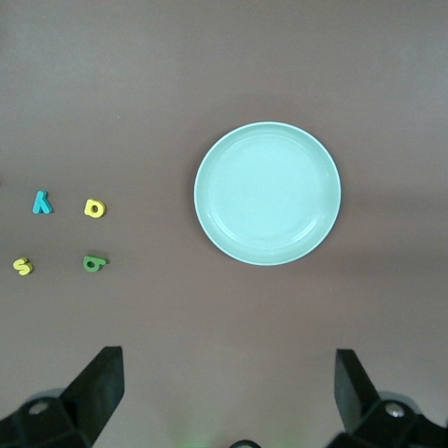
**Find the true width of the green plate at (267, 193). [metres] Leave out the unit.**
0.200

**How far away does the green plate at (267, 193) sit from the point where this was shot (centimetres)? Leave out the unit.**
51.0

